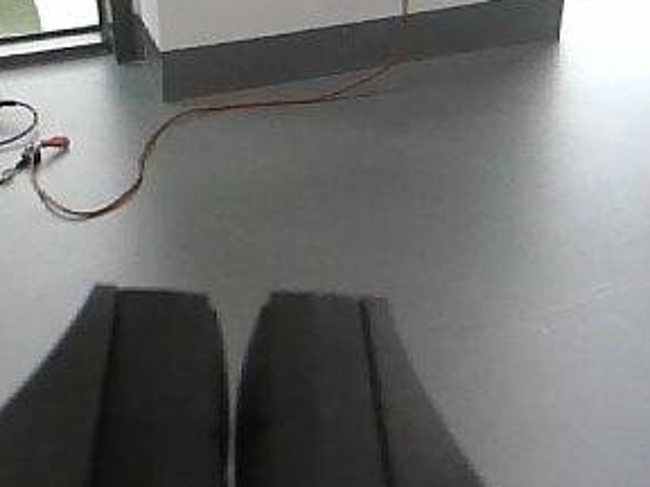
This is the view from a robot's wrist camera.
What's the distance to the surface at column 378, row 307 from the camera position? 12 centimetres
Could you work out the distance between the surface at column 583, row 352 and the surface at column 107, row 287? 146 centimetres
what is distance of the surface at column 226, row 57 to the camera 221 centimetres
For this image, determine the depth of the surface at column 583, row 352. 154 centimetres
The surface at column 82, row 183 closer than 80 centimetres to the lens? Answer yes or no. No
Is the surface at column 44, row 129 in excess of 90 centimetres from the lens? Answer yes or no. Yes
